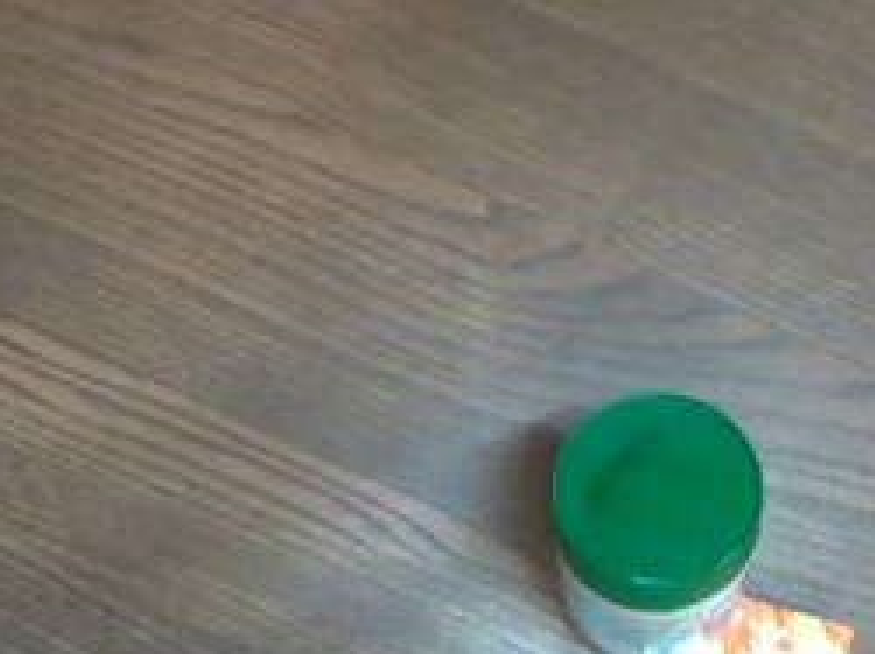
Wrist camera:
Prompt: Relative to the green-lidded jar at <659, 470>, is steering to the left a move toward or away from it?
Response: Away from

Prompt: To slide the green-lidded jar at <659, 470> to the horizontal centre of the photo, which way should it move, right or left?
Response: Left

